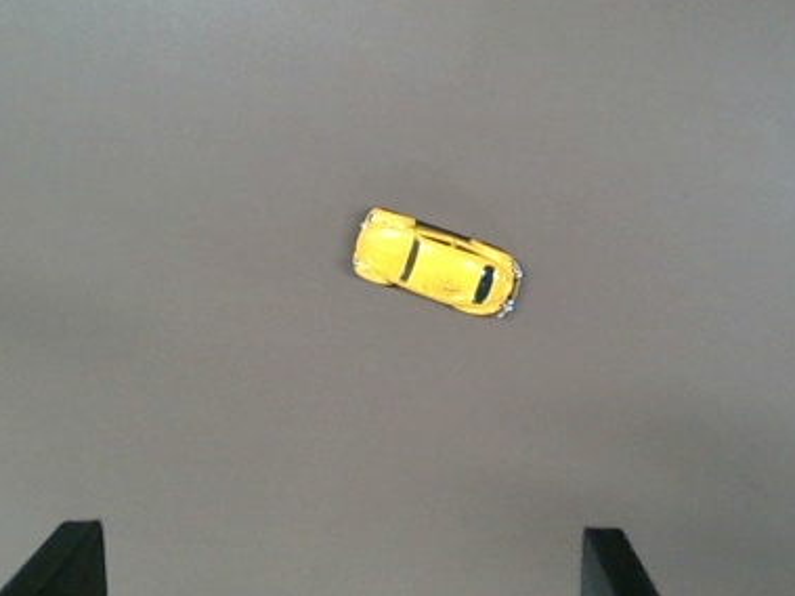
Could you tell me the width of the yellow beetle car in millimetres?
45 millimetres.
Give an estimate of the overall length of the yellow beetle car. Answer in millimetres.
109 millimetres.
